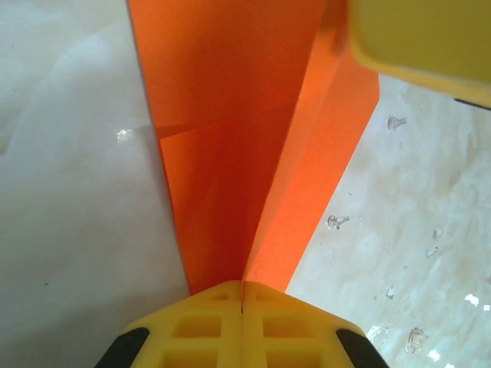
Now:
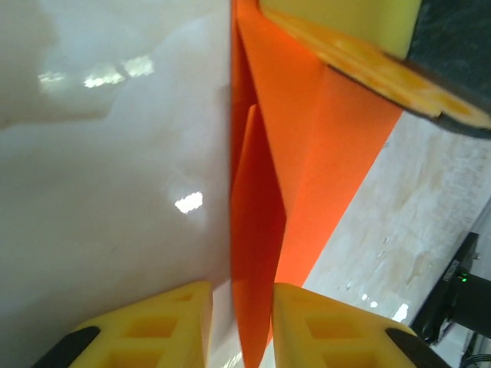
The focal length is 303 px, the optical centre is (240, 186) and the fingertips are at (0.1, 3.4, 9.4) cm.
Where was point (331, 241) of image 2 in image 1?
[348, 244]
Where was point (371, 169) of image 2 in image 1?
[383, 152]
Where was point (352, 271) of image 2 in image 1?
[392, 276]
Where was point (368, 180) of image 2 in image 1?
[384, 166]
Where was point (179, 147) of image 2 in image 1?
[99, 167]
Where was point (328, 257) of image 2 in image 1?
[349, 263]
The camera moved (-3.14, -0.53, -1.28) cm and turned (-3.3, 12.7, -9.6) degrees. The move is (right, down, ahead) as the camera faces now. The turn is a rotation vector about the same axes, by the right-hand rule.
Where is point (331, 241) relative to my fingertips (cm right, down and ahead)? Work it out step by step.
Match in image 1: (348, 244)
Lens distortion: small
Without the rotation = (348, 244) rotated by (3.3, -12.7, 9.6) degrees = (267, 235)
Parallax in x = 267 − 331 = -64 px
Pixels from centre = 267 − 240 = 27 px
Depth = (focal length × move right − pixels from centre × move ahead) ÷ parallax = (303 × (-3.14) − 27 × (-1.28)) ÷ (-64) = (-951.42 − (-34.56)) ÷ (-64) = -916.86 ÷ (-64) = 14.3 cm
Right of the camera = (x − centre x) × depth ÷ focal length = (331 − 240) × 14.3 ÷ 303 = 4.3 cm
Down from the camera = (y − centre y) × depth ÷ focal length = (241 − 186) × 14.3 ÷ 303 = 2.6 cm
Offset = (right, down, depth) − fingertips = (4.3, 2.6, 14.3) − (0.1, 3.4, 9.4) = (4.2, -0.8, 4.9) cm
Between the fingers? no
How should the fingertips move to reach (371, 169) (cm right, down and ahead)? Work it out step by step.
Match in image 1: (383, 152)
Lens distortion: small
Without the rotation = (383, 152) rotated by (3.3, -12.7, 9.6) degrees = (313, 155)
Parallax in x = 313 − 371 = -58 px
Pixels from centre = 313 − 240 = 73 px
Depth = (focal length × move right − pixels from centre × move ahead) ÷ parallax = (303 × (-3.14) − 73 × (-1.28)) ÷ (-58) = (-951.42 − (-93.44)) ÷ (-58) = -857.98 ÷ (-58) = 14.8 cm
Right of the camera = (x − centre x) × depth ÷ focal length = (371 − 240) × 14.8 ÷ 303 = 6.4 cm
Down from the camera = (y − centre y) × depth ÷ focal length = (169 − 186) × 14.8 ÷ 303 = -0.8 cm
Offset = (right, down, depth) − fingertips = (6.4, -0.8, 14.8) − (0.1, 3.4, 9.4) = (6.3, -4.2, 5.4) cm
Between the fingers? no
